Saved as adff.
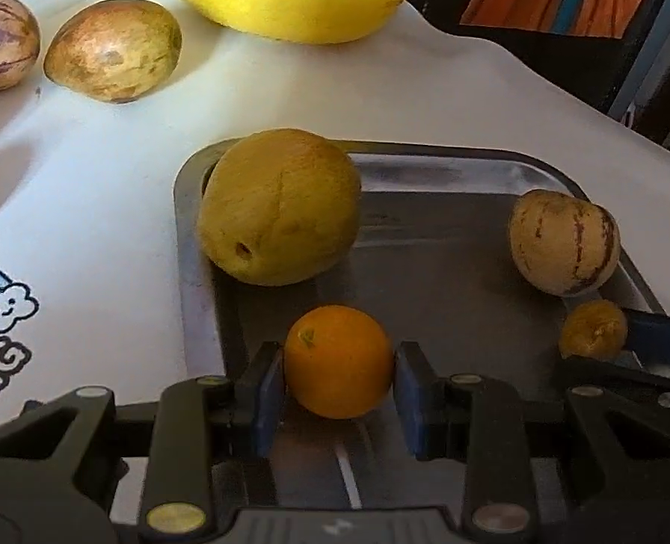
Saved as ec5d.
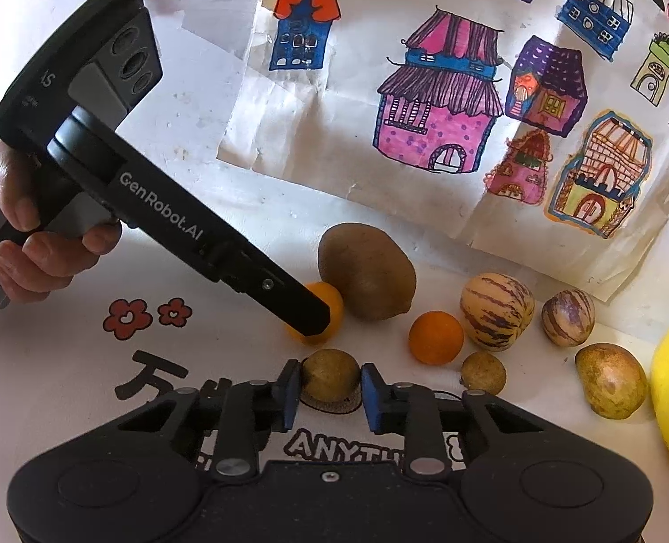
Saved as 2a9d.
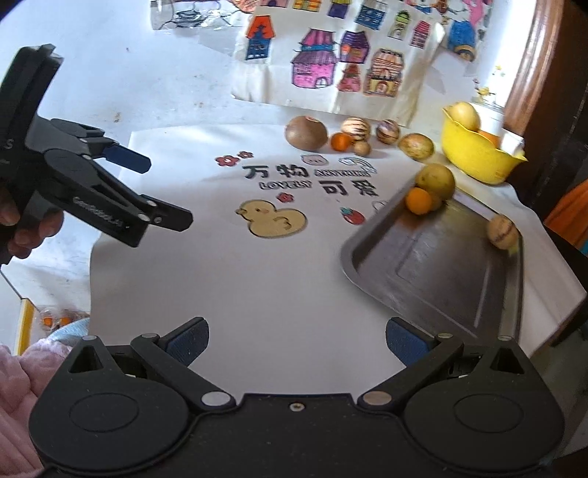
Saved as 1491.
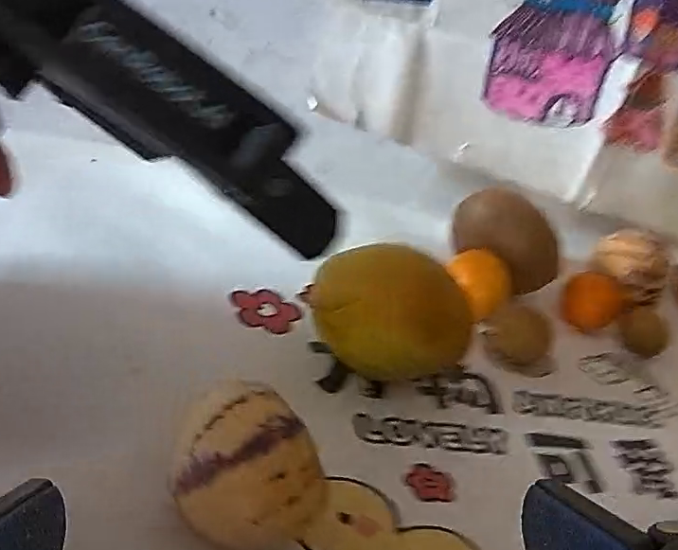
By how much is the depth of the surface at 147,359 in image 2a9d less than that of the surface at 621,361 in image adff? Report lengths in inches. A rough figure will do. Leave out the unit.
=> 6
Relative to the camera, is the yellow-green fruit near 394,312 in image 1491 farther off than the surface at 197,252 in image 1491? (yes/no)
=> no
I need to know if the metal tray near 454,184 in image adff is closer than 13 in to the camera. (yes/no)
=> yes
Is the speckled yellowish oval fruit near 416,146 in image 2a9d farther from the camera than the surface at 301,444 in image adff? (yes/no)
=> yes
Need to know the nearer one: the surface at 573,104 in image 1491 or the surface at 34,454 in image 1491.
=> surface at 34,454 in image 1491
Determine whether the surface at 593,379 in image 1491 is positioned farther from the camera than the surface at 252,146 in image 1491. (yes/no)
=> yes
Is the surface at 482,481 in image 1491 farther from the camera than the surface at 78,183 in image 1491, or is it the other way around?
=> surface at 78,183 in image 1491
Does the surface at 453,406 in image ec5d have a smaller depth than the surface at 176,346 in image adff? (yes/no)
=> yes
